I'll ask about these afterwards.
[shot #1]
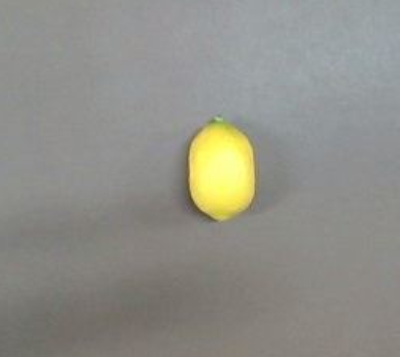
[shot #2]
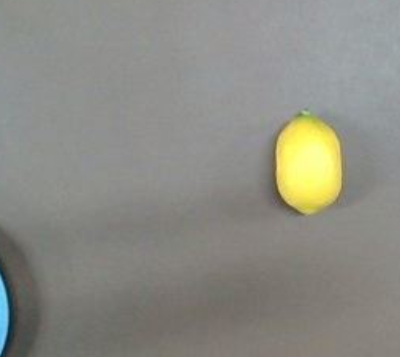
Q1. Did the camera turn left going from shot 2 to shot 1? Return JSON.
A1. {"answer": "no"}

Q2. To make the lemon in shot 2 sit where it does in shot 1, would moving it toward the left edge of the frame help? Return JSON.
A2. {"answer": "yes"}

